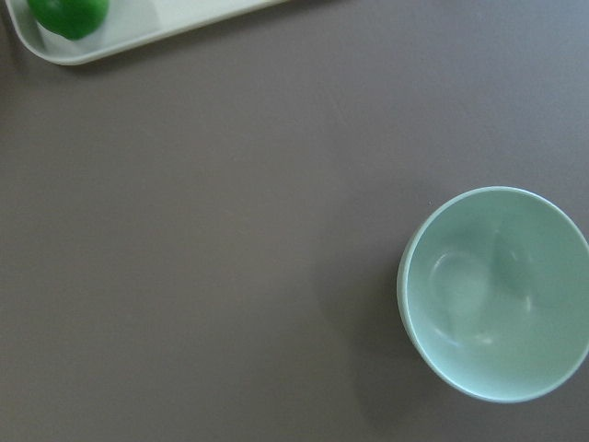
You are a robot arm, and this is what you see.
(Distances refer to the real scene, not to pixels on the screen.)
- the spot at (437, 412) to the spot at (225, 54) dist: 30.8 cm
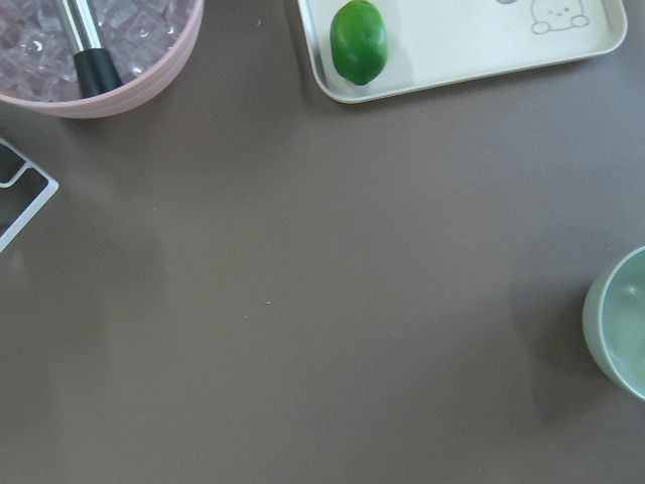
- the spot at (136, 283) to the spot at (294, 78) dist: 23.0 cm
